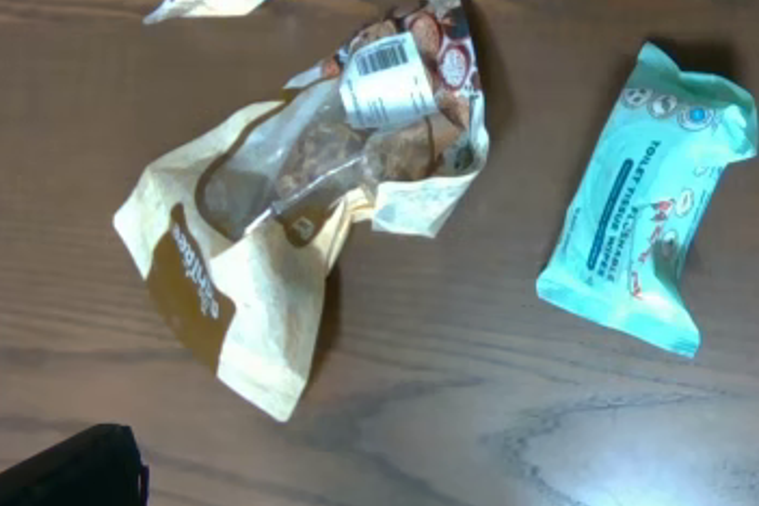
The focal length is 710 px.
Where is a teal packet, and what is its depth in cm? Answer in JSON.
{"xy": [682, 120], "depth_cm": 28.1}
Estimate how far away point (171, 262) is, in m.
0.35
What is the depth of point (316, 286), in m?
0.34
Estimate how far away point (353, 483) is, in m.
0.36
